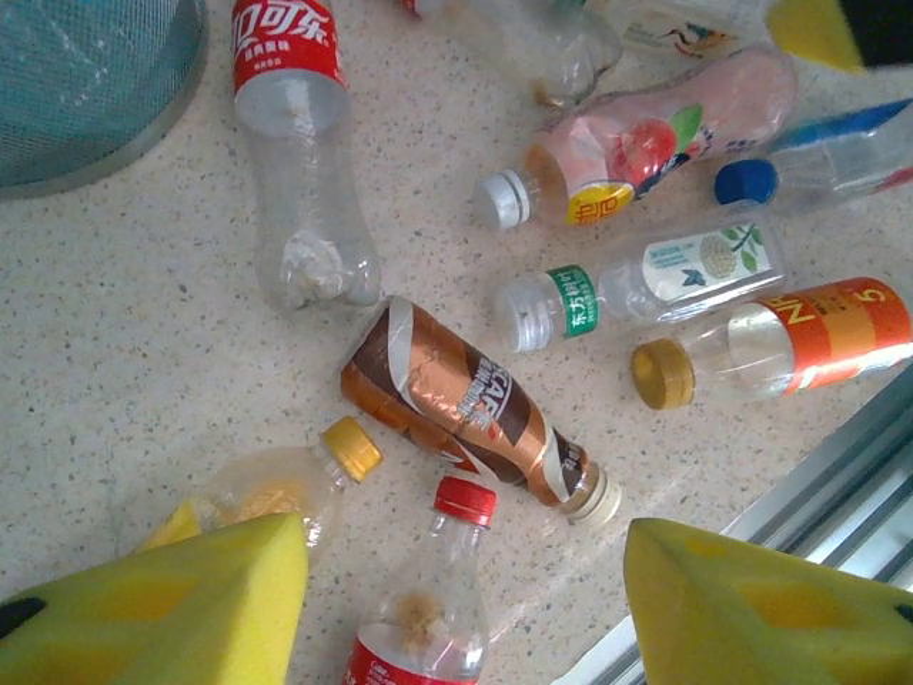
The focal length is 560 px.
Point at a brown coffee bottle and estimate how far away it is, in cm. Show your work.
Location: (464, 407)
Endpoints: (460, 464), (517, 384)
Size in the image = √((517 - 460)² + (464 - 384)²) = 98 px
Physical size ≈ 4.9 cm
Distance from the camera = focal length × physical size / size in the image = 560 × 4.9 / 98 = 28.0 cm
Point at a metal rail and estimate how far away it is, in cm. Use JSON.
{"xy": [856, 457], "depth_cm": 36.2}
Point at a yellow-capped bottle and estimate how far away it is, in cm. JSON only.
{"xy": [273, 487], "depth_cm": 27.1}
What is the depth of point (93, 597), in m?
0.065
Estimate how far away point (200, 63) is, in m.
0.318
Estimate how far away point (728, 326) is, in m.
0.315
